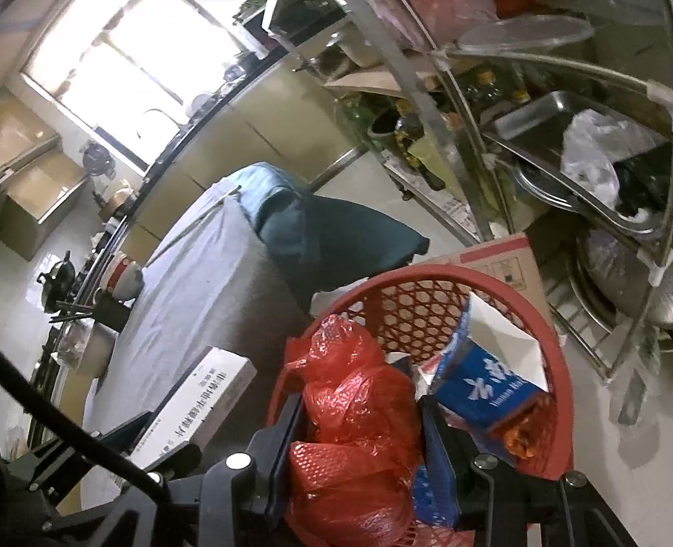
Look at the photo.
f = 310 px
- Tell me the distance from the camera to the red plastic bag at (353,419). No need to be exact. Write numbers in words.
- Nine centimetres
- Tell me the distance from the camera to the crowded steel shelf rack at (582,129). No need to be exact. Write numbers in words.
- Twenty-nine centimetres
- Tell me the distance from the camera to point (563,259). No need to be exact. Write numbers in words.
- Sixty-three centimetres
